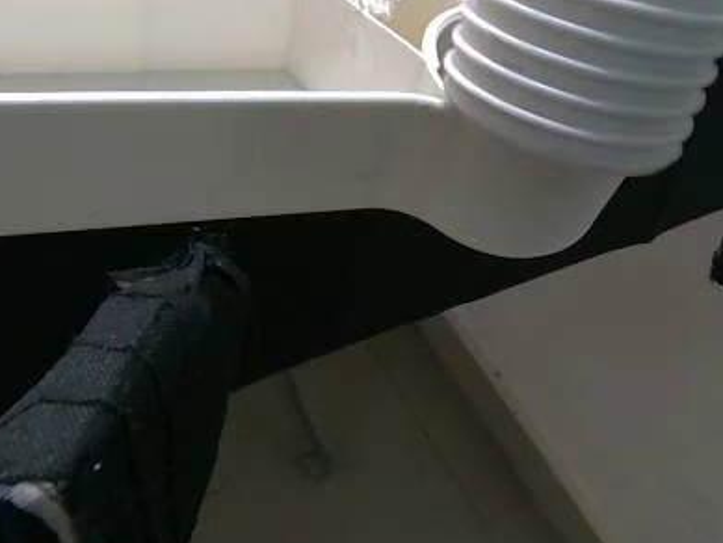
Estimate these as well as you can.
Operator: Tell me by how much pixel [476, 424] is farther from the camera than pixel [105, 503]. Tell me briefly.
Robot: From the camera, pixel [476, 424] is more distant than pixel [105, 503] by 83.2 centimetres.
Operator: Of pixel [525, 398] and pixel [168, 536], which has the smaller depth? Tell me briefly.
Robot: Between pixel [525, 398] and pixel [168, 536], the one that comes first in depth is pixel [168, 536].
Operator: Is pixel [223, 268] set back farther from the camera than pixel [131, 436]?
Robot: yes
Operator: Estimate, in the real 3D scene, the distance from pixel [476, 424] to pixel [131, 436]. Tell me briefly.
Robot: Taking depth into account, pixel [476, 424] and pixel [131, 436] are 86.0 centimetres apart.
